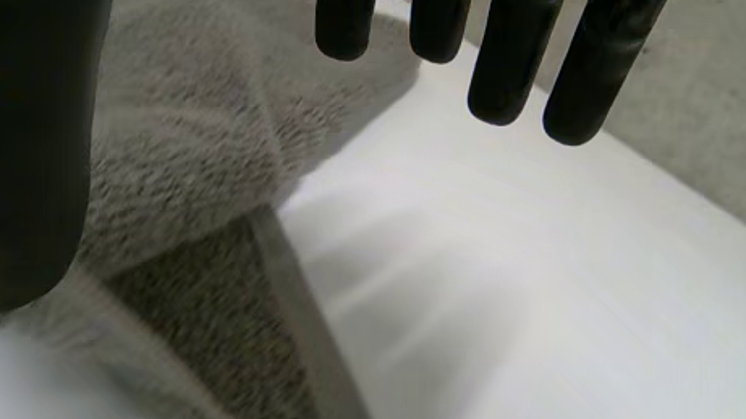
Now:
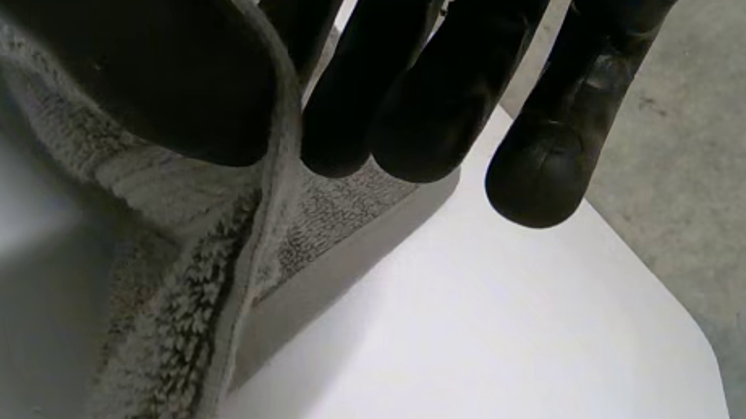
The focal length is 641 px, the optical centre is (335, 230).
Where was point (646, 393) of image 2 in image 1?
out of view
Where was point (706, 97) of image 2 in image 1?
out of view
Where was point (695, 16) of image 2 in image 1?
out of view
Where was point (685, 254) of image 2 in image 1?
out of view
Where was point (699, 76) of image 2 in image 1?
out of view
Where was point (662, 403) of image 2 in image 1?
out of view
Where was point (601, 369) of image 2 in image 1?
out of view
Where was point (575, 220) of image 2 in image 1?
out of view
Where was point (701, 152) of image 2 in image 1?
out of view
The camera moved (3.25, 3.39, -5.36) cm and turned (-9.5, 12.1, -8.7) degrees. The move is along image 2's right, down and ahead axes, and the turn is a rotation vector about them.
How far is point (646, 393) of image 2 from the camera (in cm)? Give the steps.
In image 1: out of view, so can't triangulate
Depth ≈ 45.3 cm
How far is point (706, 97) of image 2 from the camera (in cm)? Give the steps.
In image 1: out of view, so can't triangulate
Depth ≈ 59.7 cm
